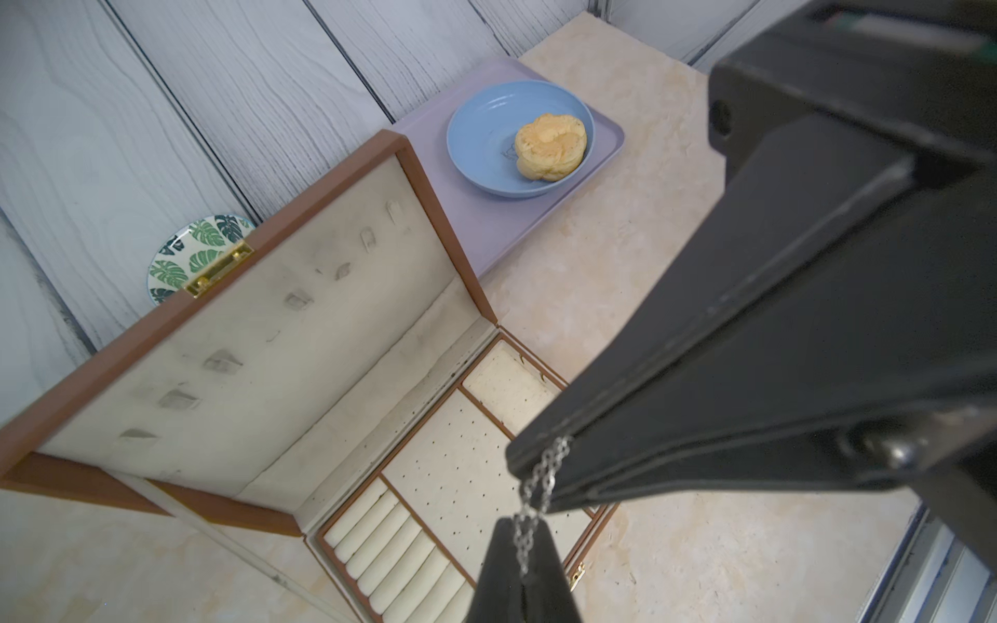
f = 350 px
Q1. Is the pastry small enough across to fit a 50 millimeters opening?
A1. Nope

Q2. how far is it the blue plate @ [485, 134] to the pastry @ [550, 145]
A2. Roughly 119 millimeters

Q3. For my depth test, please say which of the blue plate and the pastry is the farther object.
A3. The blue plate

